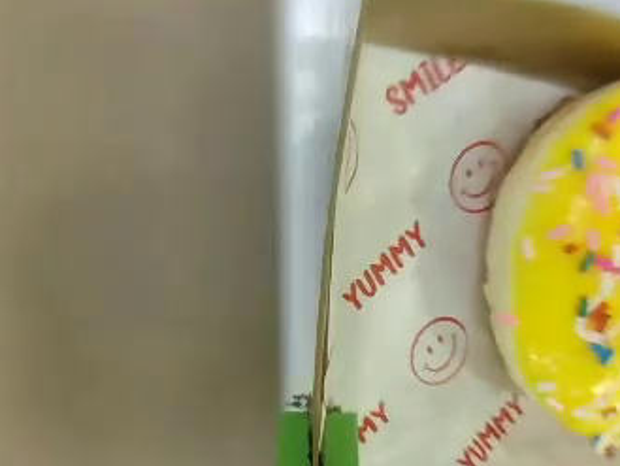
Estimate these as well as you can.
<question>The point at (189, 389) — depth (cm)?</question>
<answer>24.0 centimeters</answer>
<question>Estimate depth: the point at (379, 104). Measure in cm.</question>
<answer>18.1 centimeters</answer>
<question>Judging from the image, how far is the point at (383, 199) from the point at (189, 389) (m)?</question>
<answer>0.108 meters</answer>
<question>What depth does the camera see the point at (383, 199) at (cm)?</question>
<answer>18.1 centimeters</answer>
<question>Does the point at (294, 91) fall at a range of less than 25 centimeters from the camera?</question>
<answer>Yep</answer>
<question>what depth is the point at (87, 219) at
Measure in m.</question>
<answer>0.224 meters</answer>
